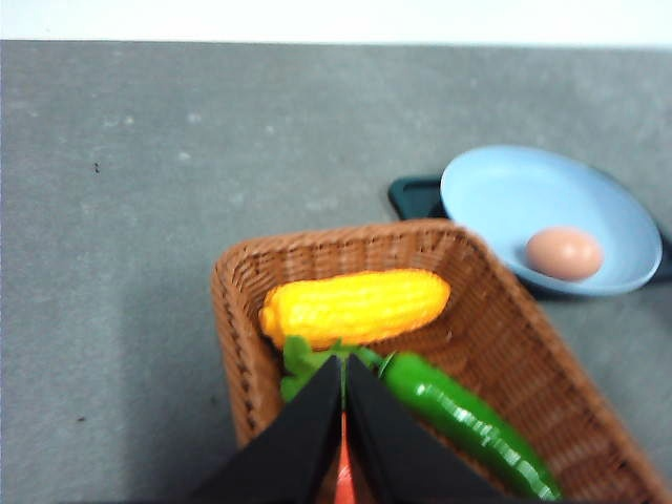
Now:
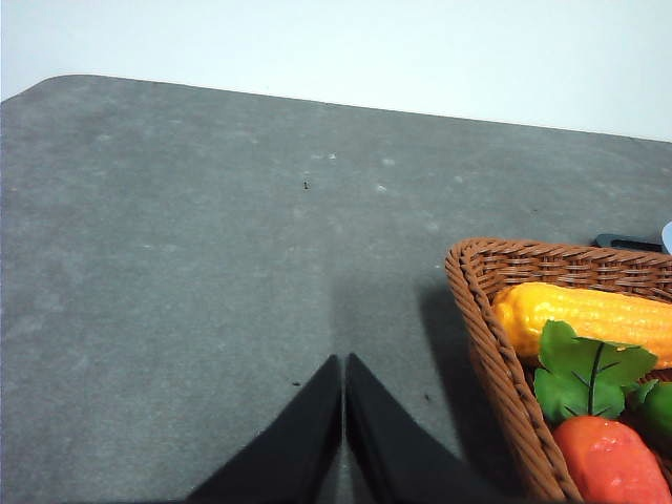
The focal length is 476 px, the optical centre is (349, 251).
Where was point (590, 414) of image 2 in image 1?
hidden
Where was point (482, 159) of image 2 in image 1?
[297, 98]
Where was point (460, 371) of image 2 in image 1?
hidden
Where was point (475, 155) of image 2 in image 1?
[290, 95]
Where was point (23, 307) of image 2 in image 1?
out of view
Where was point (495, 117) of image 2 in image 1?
[315, 38]
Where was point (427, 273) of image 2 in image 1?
hidden
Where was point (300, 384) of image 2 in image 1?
[86, 419]
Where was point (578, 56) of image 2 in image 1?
out of view
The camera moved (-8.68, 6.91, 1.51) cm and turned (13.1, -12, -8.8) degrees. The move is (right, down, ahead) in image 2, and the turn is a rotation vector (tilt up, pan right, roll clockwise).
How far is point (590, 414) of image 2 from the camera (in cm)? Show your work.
Match in image 1: hidden, so can't triangulate
Depth ≈ 22.1 cm
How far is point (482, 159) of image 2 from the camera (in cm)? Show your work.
Match in image 1: (297, 98)
Lens distortion: small
Corrected for the turn = (297, 98) rotated by (-13.1, 12, 8.8) degrees = (412, 213)
Disparity in x = 412 − 482 = -70 px
Pixels from centre = 412 − 349 = 63 px
Depth = (focal length × move right − pixels from centre × move ahead) ÷ disparity = (476 × (-8.68) − 63 × 1.51) ÷ (-70) = (-4131.68 − 95.13) ÷ (-70) = -4226.81 ÷ (-70) = 60.4 cm
